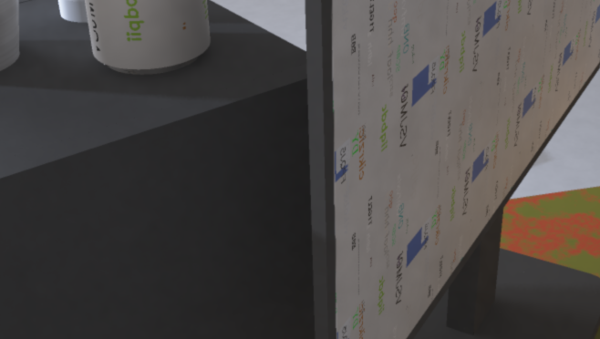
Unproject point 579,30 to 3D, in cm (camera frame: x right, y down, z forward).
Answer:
(25.7, -12.8, 82.8)

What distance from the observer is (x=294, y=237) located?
55.8 cm

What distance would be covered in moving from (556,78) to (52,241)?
1.648ft

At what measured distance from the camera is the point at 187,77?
51.8 centimetres

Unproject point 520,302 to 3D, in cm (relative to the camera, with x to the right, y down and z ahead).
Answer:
(20.1, 12.1, 82.5)

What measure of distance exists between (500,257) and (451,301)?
0.124 meters

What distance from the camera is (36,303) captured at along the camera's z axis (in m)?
0.466

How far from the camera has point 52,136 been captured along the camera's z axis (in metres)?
0.460

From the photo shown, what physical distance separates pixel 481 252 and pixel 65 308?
38.7cm

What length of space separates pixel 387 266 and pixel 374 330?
39mm

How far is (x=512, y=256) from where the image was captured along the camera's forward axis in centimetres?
88.5

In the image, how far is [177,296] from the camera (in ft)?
1.711

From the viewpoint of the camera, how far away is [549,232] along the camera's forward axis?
0.935m

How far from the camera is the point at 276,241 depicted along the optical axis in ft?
1.806

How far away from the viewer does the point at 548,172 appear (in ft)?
8.692

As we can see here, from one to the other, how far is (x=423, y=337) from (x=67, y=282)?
0.401 metres

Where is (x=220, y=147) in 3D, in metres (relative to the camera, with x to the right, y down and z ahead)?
(-0.044, -0.012, 0.494)
